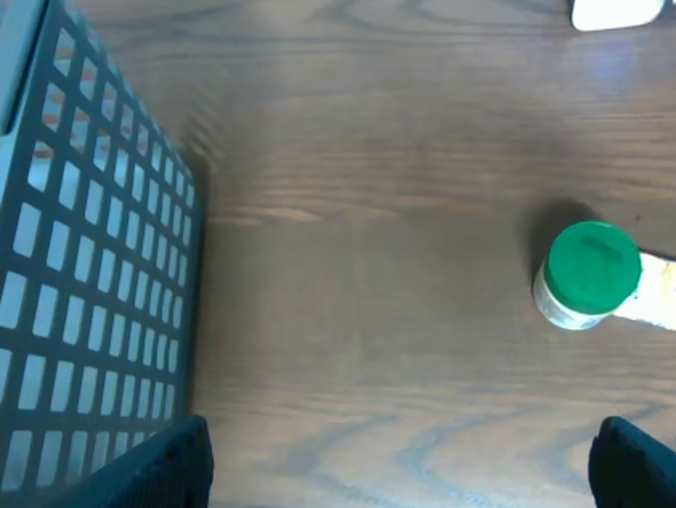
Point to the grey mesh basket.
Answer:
[23, 261]

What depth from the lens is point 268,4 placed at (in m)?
0.601

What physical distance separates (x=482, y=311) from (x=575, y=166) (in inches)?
6.49

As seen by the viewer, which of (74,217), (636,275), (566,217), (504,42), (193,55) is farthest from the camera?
(193,55)

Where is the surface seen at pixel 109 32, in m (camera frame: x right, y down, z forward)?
(-0.259, -0.253, 0.631)

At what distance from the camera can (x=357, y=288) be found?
47.3 centimetres

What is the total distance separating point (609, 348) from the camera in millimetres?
412

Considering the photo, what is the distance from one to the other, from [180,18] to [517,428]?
56.3cm

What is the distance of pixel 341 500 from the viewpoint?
1.375 feet

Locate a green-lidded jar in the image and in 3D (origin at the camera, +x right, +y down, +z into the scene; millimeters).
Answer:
[588, 272], at (177, 13, 350)

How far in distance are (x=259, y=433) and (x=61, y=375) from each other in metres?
0.199

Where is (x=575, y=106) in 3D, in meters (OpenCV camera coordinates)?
(0.232, -0.143, 0.486)

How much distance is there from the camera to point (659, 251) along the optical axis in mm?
427

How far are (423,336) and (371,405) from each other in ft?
0.239

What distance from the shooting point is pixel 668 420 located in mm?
386

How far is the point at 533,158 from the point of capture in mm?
478

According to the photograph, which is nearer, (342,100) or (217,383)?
(217,383)

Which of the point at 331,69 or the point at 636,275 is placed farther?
the point at 331,69

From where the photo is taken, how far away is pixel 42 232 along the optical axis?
10.99 inches
